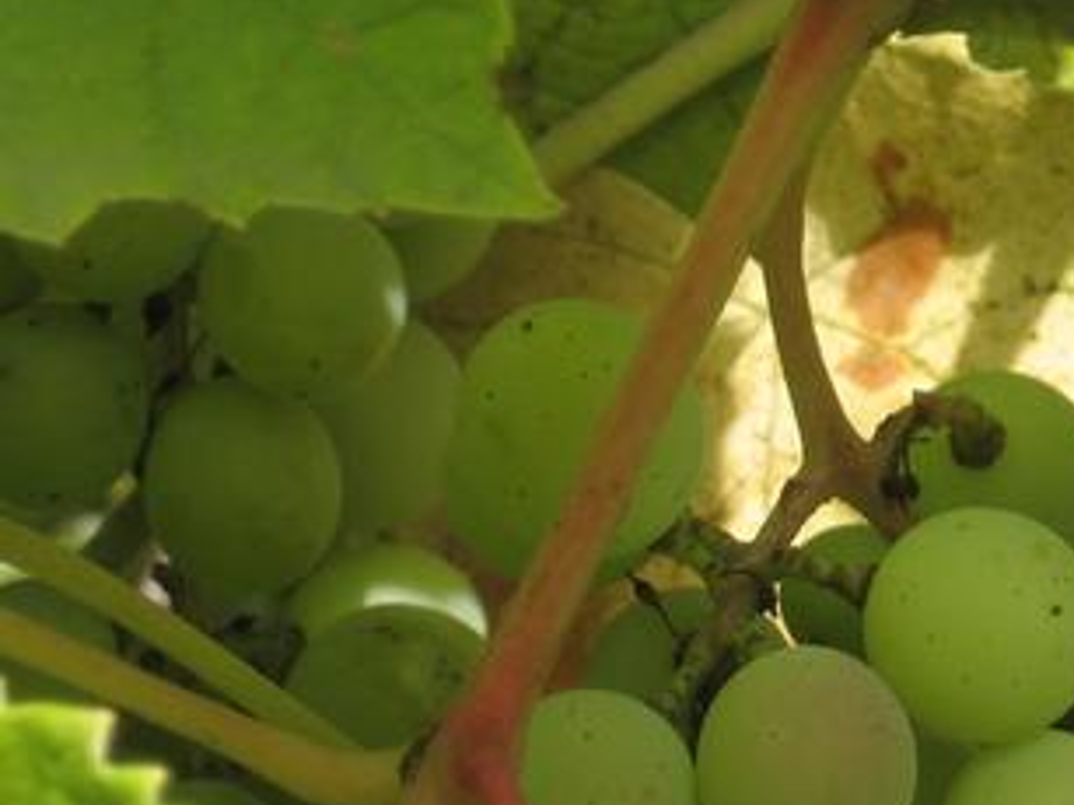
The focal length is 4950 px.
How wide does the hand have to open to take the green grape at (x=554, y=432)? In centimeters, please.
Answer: 1.9 cm.
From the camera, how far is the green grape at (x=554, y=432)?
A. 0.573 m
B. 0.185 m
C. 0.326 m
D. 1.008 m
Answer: C
